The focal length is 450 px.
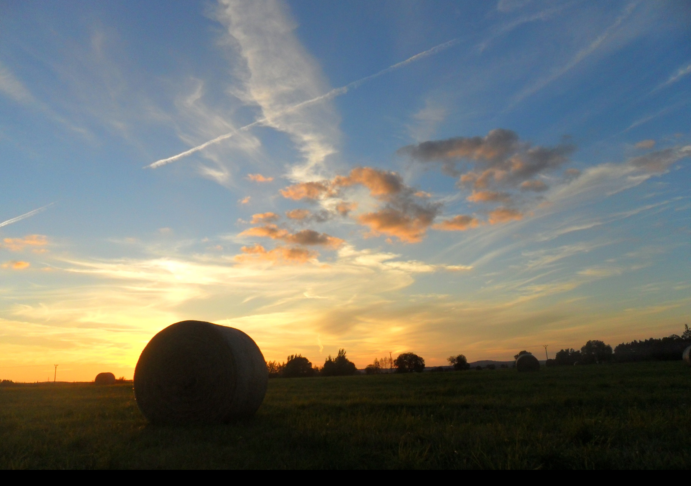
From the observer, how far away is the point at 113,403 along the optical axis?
47.6 ft

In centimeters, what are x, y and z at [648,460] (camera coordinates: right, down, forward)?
(351, 251, 520)

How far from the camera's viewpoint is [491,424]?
7793 mm

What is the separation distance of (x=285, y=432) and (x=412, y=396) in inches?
281

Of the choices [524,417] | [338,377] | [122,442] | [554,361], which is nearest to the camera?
[122,442]

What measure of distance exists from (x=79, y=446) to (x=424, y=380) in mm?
23868

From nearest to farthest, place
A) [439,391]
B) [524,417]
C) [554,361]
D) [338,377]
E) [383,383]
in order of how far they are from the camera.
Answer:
[524,417]
[439,391]
[383,383]
[338,377]
[554,361]

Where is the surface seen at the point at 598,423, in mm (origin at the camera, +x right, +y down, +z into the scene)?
(4087, 2916, 7270)

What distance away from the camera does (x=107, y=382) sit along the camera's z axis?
133 feet

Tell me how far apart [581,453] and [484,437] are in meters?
1.31

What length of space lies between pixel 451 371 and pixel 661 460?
207ft

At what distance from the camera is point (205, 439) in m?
7.67

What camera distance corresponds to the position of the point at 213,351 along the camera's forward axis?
35.6 ft

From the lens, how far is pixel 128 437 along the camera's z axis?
7746 mm

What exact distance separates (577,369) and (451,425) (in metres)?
31.8

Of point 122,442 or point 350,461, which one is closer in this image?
point 350,461

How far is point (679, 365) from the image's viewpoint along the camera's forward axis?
1273 inches

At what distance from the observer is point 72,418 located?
401 inches

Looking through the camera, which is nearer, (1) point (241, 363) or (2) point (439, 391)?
(1) point (241, 363)

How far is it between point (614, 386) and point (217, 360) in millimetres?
13401

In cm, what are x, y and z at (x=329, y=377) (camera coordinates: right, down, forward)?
(-165, 1357, 4547)

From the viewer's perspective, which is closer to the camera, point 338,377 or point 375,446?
point 375,446

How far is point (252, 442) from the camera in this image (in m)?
6.95
